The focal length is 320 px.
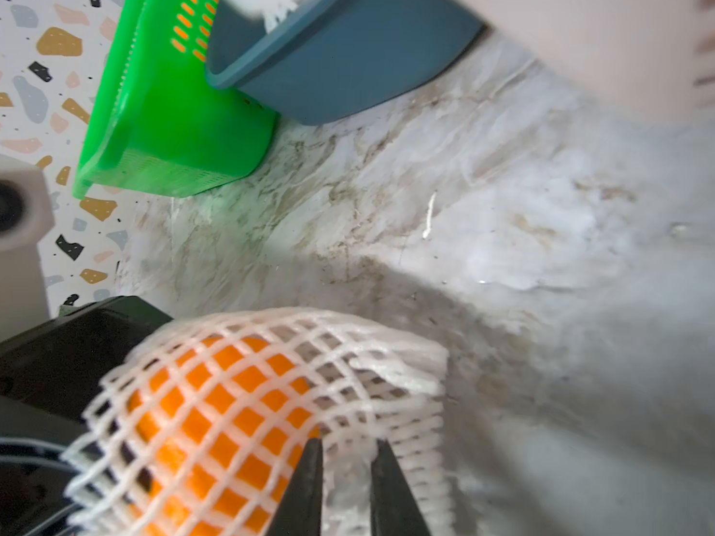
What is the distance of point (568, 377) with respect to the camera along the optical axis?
9.3 centimetres

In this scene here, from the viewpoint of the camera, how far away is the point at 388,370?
0.342ft

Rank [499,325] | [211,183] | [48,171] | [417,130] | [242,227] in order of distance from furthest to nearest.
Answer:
1. [48,171]
2. [211,183]
3. [242,227]
4. [417,130]
5. [499,325]

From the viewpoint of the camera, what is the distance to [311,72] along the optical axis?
147 millimetres

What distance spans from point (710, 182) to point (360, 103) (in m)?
0.14

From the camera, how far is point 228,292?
0.25 m

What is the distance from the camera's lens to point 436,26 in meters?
0.12

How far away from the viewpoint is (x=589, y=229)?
98mm

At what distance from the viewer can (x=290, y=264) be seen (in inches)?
7.86

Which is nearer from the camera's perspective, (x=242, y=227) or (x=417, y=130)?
(x=417, y=130)

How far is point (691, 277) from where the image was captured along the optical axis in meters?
0.08

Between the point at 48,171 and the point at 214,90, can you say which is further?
the point at 48,171

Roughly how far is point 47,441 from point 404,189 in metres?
0.15

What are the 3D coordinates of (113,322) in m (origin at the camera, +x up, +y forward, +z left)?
(-0.025, 0.157, 0.122)

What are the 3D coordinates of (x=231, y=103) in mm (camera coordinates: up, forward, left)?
(101, 212, 84)

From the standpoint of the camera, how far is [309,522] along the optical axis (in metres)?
0.06

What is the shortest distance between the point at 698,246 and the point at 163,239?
0.46 metres

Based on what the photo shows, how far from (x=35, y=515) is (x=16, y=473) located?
0.62 inches

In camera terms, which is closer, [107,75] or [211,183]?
[211,183]

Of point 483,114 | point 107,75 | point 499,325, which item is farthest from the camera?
point 107,75

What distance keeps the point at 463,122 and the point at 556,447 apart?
0.11m

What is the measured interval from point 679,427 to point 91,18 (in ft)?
2.72

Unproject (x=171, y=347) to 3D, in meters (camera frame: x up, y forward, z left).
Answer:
(-0.024, 0.101, 0.059)
